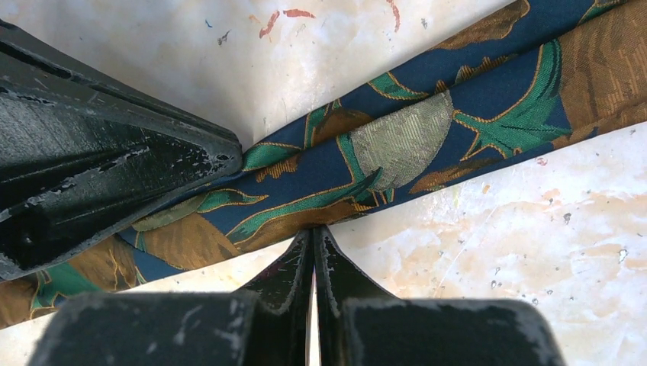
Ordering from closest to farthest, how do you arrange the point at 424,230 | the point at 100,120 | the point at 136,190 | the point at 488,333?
the point at 488,333 → the point at 100,120 → the point at 136,190 → the point at 424,230

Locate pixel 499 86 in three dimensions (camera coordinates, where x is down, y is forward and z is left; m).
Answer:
(-0.033, 0.110, -0.059)

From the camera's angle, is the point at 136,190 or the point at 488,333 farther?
the point at 136,190

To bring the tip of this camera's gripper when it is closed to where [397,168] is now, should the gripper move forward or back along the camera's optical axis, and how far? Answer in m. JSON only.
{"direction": "back", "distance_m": 0.026}

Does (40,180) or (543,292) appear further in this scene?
(543,292)

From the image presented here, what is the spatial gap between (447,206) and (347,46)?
7.7cm

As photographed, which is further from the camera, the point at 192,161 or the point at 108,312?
the point at 192,161

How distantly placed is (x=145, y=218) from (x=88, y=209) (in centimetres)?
3.9

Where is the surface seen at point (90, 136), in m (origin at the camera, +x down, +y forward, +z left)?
(-0.015, 0.098, 0.070)

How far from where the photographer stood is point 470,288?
152 millimetres

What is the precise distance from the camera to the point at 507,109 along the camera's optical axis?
0.366ft

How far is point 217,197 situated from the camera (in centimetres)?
14.1

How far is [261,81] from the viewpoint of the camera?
0.434 ft

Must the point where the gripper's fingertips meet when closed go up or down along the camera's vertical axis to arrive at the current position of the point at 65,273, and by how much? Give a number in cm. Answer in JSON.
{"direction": "down", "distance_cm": 2.5}

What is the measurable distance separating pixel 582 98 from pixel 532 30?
28 millimetres

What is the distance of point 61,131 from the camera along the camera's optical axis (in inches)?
3.66

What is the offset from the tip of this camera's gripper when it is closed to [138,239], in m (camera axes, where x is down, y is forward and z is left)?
(0.005, 0.005, 0.083)

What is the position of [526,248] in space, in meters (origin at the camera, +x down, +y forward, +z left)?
(0.028, 0.143, -0.089)

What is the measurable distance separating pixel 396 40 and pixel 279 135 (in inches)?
2.23

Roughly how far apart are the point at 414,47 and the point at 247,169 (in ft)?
0.26

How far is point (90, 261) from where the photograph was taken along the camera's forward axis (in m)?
0.16

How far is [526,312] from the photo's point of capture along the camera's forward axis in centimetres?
3.3

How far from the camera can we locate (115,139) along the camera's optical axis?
0.10 m

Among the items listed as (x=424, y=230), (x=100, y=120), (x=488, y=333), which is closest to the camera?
(x=488, y=333)

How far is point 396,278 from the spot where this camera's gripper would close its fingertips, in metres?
0.04

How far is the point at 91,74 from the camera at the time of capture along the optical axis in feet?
0.34

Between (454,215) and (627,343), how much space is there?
0.10 m
